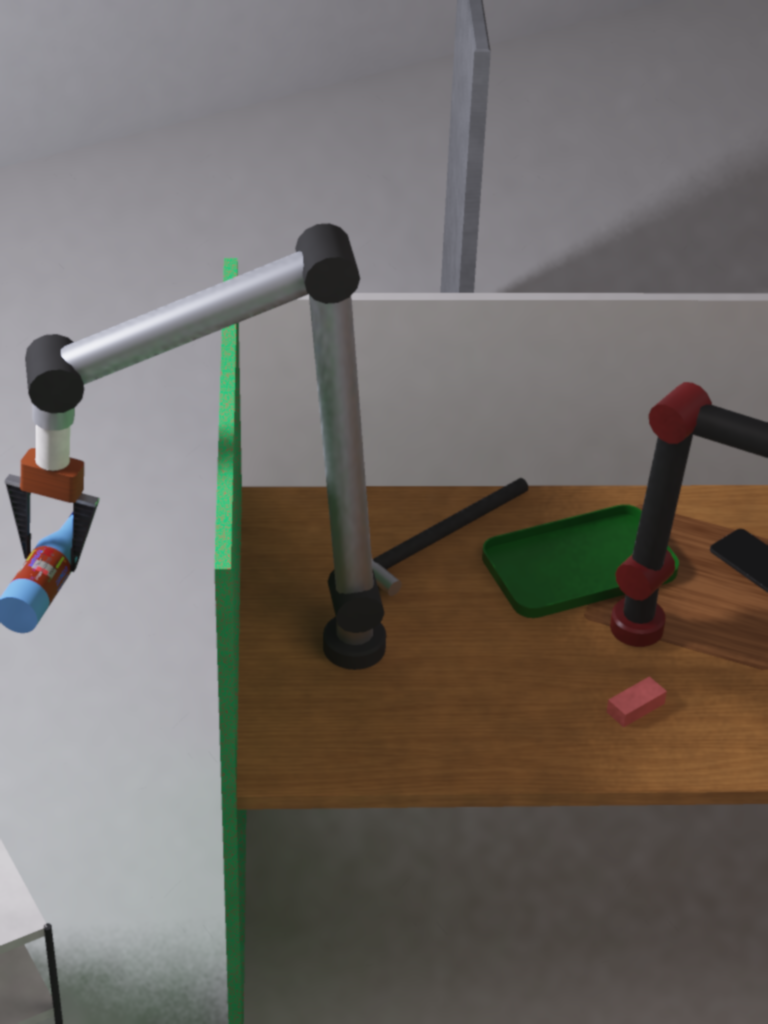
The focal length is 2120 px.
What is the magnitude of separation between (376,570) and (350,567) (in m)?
0.238

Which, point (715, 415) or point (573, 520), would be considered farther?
point (573, 520)

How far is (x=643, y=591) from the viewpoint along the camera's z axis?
9.946 ft

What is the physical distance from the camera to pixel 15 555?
4173 millimetres

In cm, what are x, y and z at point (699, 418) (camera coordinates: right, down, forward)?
(42.2, -12.5, 283.1)

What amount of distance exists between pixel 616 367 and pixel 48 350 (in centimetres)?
126.2

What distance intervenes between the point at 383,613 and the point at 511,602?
0.829 feet

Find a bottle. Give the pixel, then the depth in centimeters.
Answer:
[37,581], 279.9 centimeters

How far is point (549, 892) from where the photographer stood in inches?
140.81

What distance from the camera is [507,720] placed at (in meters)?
2.988

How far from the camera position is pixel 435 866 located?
3612 mm

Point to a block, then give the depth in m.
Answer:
(636,701), 2.988 m

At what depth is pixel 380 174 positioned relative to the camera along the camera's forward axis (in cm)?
527.3

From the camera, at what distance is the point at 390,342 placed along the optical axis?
3.570 m

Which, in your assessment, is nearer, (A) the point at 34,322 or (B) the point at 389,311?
(B) the point at 389,311

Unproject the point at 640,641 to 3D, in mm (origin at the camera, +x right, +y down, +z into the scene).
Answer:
(374, 189, 3094)

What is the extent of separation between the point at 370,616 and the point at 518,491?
451 millimetres

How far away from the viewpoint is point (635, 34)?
5860 millimetres

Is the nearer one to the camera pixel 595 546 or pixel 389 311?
pixel 595 546
